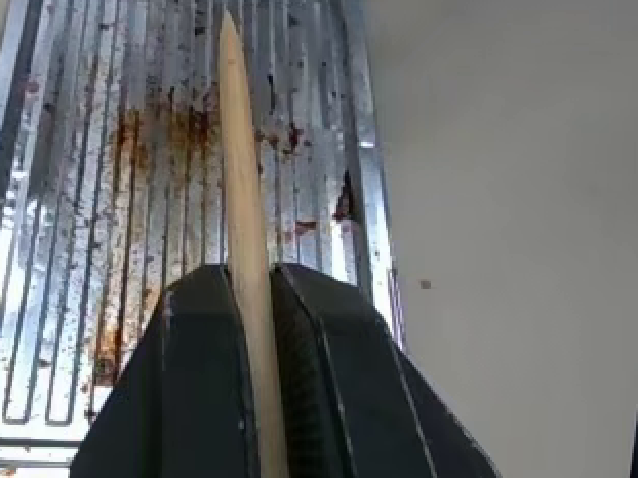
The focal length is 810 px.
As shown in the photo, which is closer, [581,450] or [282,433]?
[282,433]

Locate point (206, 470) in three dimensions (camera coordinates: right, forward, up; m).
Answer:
(-0.009, 0.062, -0.018)

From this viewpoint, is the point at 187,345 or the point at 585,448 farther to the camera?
the point at 585,448

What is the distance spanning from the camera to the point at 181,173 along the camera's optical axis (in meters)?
0.284

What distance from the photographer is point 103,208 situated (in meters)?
0.272

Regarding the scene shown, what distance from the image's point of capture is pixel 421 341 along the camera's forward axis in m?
0.260

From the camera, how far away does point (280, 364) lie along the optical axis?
8.6 cm

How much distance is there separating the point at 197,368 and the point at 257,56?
0.263m

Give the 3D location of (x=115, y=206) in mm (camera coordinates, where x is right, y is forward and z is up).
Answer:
(-70, 273, 12)

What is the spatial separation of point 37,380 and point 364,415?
189 mm

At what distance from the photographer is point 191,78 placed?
30.9cm

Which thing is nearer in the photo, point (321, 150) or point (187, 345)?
point (187, 345)

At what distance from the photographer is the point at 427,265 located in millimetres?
276

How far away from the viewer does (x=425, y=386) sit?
73mm

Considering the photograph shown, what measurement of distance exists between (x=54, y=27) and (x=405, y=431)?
0.965ft

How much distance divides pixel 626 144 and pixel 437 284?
101mm

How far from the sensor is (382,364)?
74mm
